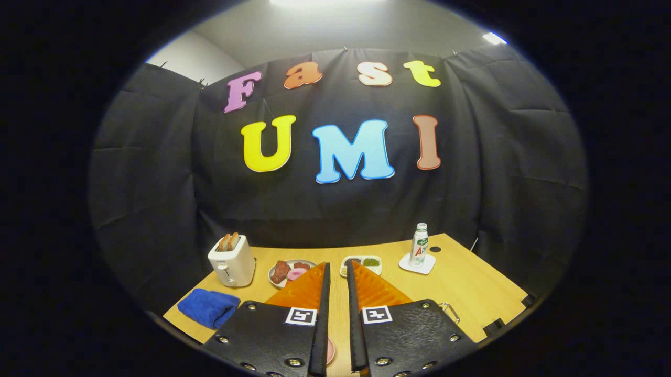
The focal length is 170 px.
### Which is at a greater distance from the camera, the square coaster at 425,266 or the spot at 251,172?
The spot at 251,172, it's more distant.

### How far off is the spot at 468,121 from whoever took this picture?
That's 30.1 in.

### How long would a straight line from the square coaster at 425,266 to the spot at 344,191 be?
approx 21.0 in

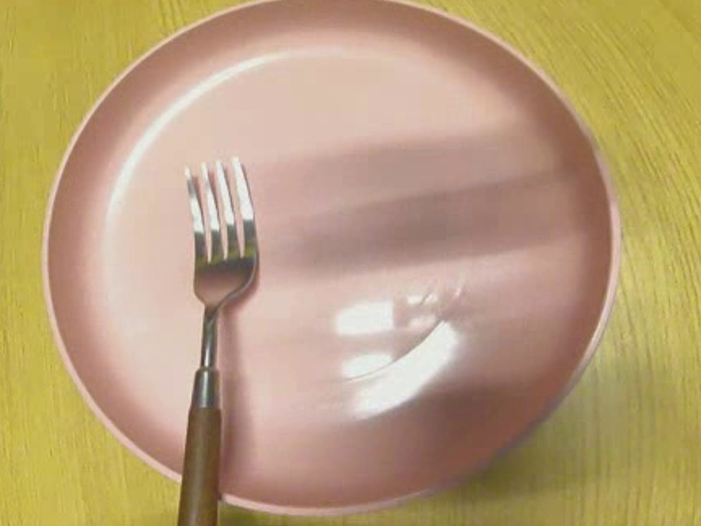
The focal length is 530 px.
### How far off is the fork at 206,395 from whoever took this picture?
That's 5.7 in.

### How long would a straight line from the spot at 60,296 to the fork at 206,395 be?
approx 2.7 in

